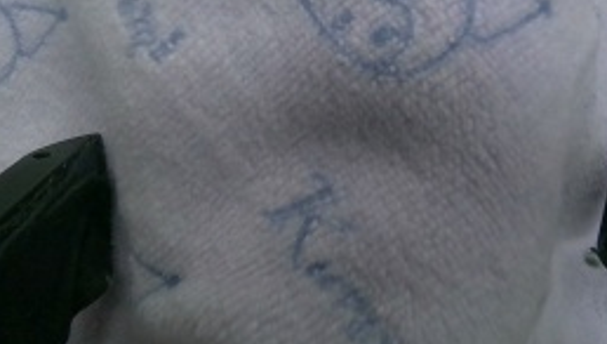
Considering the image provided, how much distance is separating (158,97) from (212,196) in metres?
0.018

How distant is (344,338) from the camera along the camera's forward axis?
8.0 centimetres

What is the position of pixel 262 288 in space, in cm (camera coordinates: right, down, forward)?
(-0.6, 1.8, 8.1)

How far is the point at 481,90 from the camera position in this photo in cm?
7.2

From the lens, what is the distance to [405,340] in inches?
3.13

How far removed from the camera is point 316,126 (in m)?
0.077

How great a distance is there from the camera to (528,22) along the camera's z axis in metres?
0.072

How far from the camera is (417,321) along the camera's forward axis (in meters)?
0.079

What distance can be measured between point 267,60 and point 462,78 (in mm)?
28

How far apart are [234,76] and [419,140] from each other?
0.029m

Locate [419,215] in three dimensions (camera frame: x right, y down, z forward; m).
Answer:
(0.017, 0.006, 0.077)

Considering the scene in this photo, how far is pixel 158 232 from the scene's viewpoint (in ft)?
0.281

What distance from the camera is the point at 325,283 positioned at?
3.12 inches

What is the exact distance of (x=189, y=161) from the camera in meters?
0.082

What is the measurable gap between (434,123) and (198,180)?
0.038 meters

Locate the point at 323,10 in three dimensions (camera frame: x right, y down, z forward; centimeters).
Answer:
(0.3, -2.3, 7.3)
